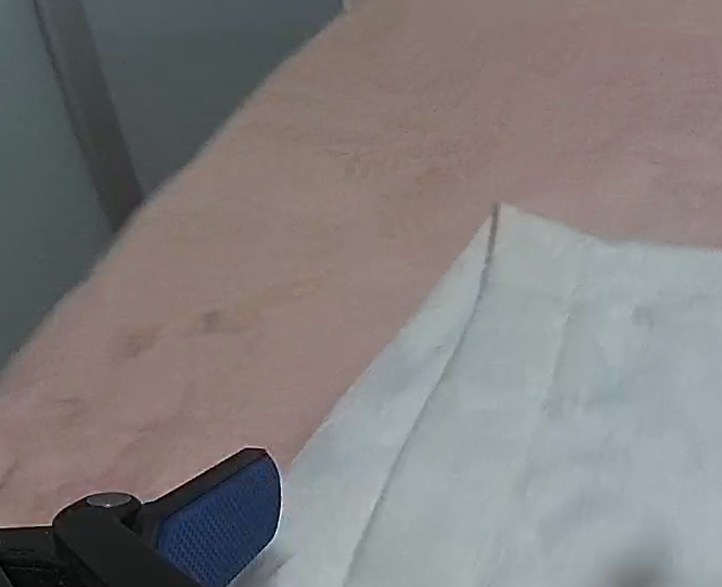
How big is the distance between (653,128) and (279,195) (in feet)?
0.571

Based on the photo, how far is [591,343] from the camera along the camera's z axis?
26.5cm

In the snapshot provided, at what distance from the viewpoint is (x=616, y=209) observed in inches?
12.39

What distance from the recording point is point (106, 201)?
794 millimetres

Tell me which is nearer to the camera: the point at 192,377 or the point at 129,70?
the point at 192,377

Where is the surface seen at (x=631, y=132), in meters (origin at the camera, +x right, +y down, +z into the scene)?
(0.123, -0.075, 0.354)

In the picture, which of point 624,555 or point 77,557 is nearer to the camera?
point 77,557

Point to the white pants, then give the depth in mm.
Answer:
(661, 411), 239 mm

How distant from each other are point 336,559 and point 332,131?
22.5 cm

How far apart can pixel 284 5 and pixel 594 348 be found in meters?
0.913

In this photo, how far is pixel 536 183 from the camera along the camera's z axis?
0.334 m

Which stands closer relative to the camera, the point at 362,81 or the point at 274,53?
the point at 362,81

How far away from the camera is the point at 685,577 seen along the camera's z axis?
0.197m

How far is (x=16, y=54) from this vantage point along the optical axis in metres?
0.645

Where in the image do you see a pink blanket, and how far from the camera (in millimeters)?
(661, 86), 382 millimeters

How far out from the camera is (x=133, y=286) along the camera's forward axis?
0.315 metres

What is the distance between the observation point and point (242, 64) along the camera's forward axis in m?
0.992

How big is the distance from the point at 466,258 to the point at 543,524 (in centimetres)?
11.9

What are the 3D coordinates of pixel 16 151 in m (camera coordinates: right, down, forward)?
(-0.311, -0.121, 0.668)
